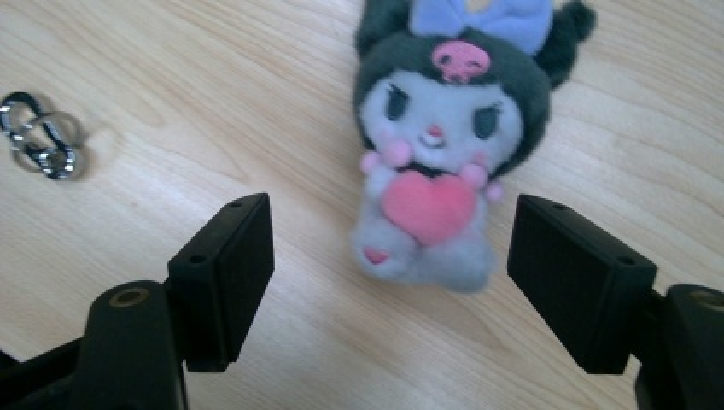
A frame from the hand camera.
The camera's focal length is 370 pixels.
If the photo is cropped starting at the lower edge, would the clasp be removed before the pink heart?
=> No.
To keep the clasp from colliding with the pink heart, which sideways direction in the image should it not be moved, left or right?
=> Right.
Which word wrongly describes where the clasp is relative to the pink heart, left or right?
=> Right.
